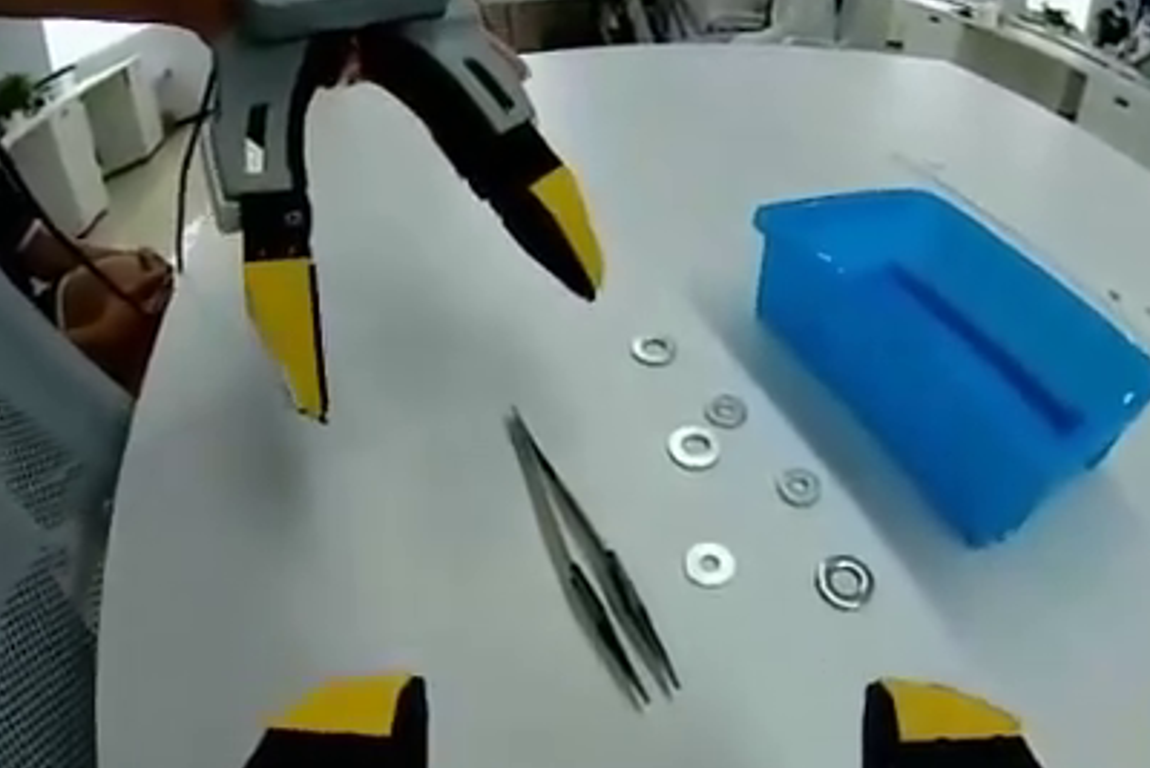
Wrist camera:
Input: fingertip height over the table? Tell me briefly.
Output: To bring its tips level with the table, the hand must descend 0.035 metres.
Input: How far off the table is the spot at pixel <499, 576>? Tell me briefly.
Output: Measured up from the table, the spot at pixel <499, 576> is at 0.000 metres.
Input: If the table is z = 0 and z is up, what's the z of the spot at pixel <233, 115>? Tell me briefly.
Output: Relative to the table, the height of the spot at pixel <233, 115> is 0.129 metres.
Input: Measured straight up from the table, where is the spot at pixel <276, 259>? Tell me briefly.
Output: Relative to the table, the height of the spot at pixel <276, 259> is 0.088 metres.
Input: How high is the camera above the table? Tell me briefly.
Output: The lens's height over the table is 0.168 metres.
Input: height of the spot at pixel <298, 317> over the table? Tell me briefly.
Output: The spot at pixel <298, 317> is 0.073 metres above the table.
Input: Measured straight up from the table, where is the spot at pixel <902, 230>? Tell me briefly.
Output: The spot at pixel <902, 230> is 0.029 metres above the table.
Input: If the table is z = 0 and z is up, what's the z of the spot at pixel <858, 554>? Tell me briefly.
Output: Relative to the table, the height of the spot at pixel <858, 554> is 0.000 metres.
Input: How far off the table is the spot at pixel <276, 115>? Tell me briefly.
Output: The spot at pixel <276, 115> is 0.124 metres above the table.
